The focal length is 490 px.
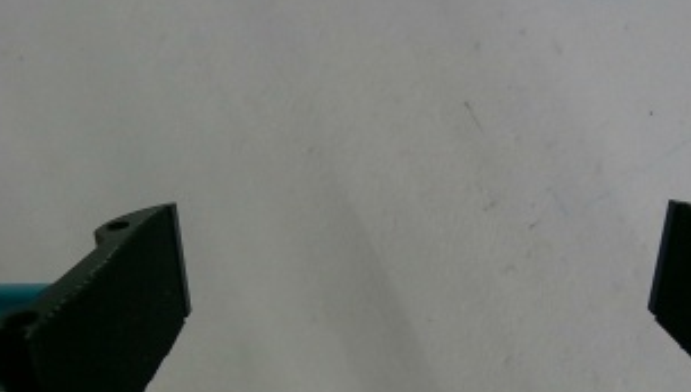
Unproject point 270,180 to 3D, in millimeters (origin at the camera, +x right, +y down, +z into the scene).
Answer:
(-31, -7, 208)

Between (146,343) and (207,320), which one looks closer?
(146,343)

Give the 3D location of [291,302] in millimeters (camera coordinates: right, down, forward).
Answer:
(-22, 44, 204)

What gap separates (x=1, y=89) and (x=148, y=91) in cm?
6.1

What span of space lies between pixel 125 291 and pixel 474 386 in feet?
0.540

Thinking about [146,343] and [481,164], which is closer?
[146,343]

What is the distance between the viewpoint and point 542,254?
0.682 ft

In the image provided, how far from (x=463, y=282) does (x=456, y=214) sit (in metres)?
0.029

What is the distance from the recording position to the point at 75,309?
6.7 centimetres

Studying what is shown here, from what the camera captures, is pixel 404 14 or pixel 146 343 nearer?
pixel 146 343

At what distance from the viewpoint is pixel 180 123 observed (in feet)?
0.688

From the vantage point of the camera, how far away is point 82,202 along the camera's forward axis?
0.677 ft

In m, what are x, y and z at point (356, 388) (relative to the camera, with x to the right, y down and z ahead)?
(0.005, 0.079, 0.202)

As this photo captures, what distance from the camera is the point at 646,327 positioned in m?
0.206

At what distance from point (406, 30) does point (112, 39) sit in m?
0.127

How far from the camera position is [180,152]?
8.21 inches

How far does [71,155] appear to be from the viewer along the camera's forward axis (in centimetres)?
20.8

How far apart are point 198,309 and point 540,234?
147 mm

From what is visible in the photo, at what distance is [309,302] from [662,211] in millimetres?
159

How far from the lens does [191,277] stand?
0.204m

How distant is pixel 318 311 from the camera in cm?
20.4
